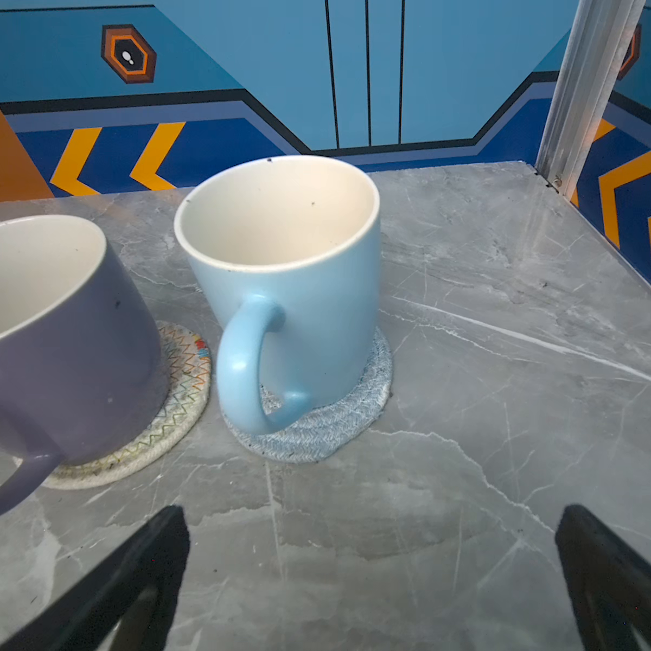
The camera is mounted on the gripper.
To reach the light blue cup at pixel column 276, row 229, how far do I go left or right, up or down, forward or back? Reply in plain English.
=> The arm brings its fingertips to the light blue cup at pixel column 276, row 229 by translating the gripper 5.1 cm to the left, 3.9 cm up and 13.0 cm forward.
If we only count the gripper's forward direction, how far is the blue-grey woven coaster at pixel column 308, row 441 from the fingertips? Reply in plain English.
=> The fingertips would draw level with the blue-grey woven coaster at pixel column 308, row 441 after a forward move of 8.3 cm.
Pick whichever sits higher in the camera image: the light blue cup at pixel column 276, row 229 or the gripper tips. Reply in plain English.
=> In the camera image, the light blue cup at pixel column 276, row 229 appears higher than the gripper tips.
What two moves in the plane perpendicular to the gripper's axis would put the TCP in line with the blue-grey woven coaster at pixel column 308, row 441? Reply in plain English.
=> The in-plane displacement from the gripper axis to the blue-grey woven coaster at pixel column 308, row 441 amounts to 3.4 cm to the left and 5.5 cm down.
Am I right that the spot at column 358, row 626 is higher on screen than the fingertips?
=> No.
